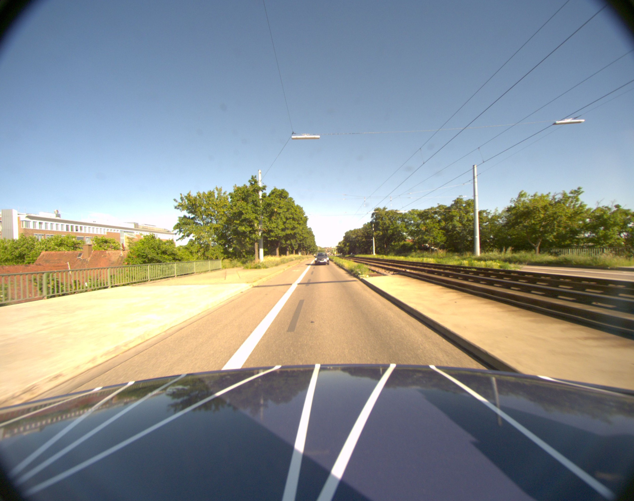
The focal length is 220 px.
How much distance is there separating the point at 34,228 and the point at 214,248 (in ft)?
286

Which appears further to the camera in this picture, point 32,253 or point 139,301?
point 32,253

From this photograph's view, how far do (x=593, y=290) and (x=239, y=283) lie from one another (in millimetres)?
13948

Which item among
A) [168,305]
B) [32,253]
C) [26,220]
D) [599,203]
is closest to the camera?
[168,305]

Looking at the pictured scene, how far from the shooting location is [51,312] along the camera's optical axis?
650cm

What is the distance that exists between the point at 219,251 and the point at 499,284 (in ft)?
81.7

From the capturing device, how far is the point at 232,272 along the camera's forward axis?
61.3 feet

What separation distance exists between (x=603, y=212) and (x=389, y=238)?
1605 inches

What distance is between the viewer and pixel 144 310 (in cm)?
652

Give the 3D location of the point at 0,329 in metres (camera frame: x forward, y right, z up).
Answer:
(5.09, -7.27, -1.74)

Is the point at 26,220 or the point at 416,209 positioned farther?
the point at 26,220

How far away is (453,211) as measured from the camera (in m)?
36.5

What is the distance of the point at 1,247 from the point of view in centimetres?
4008

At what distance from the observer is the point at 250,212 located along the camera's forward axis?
20.7 m

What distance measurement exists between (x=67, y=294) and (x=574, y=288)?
57.6ft

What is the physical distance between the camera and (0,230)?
6770 cm

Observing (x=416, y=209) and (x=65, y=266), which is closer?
(x=65, y=266)

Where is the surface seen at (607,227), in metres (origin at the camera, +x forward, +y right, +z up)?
(19.70, 25.61, 2.23)

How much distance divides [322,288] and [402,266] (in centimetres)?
1137

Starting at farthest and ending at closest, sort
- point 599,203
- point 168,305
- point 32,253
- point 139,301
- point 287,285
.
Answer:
point 32,253 > point 599,203 > point 287,285 > point 139,301 > point 168,305

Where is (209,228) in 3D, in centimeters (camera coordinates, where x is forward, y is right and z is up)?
(2634, -1286, 289)

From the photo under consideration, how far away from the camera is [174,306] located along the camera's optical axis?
273 inches

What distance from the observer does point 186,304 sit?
281 inches
